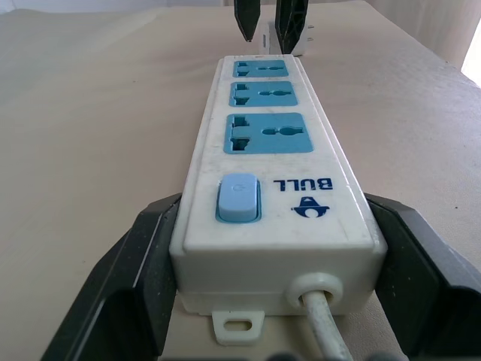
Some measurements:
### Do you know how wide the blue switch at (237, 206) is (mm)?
approximately 11 millimeters

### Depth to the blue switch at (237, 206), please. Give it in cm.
approximately 8.0 centimeters

